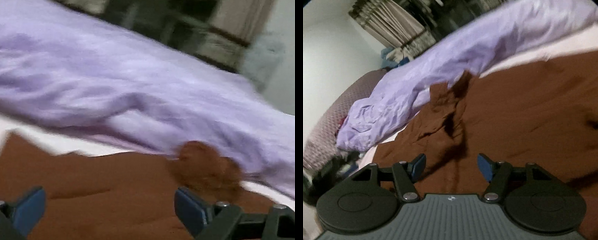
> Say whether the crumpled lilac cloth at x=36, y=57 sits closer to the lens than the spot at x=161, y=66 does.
Yes.
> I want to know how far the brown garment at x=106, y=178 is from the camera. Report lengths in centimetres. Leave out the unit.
31.5
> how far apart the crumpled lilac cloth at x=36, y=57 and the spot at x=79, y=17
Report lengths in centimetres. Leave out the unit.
104.6
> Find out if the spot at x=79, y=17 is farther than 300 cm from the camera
No.
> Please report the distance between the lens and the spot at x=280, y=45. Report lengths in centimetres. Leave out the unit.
225.3
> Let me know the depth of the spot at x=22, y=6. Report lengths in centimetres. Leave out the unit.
109.5
